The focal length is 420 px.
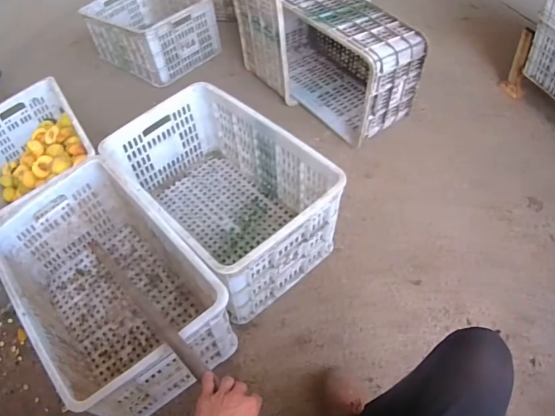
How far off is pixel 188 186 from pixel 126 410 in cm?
67.4

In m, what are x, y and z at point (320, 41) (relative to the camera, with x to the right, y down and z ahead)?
(0.195, -0.660, 1.563)

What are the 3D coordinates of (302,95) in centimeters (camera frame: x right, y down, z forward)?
(10.0, -39.2, 142.5)

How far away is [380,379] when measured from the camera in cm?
87.9

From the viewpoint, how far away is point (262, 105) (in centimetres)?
150.6

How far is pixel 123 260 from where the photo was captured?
1062 millimetres

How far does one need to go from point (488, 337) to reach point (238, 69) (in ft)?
4.548

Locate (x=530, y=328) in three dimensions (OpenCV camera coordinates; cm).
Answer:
(71.1, 27.6, 95.3)

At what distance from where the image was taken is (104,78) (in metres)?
1.794

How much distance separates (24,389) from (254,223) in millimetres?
758

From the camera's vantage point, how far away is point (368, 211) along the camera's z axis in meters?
1.169

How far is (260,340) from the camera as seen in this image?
94.9 cm

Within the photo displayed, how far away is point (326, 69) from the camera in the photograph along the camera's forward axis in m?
1.508

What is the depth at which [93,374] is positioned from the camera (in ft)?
2.839

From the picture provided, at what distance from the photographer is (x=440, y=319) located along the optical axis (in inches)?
38.23
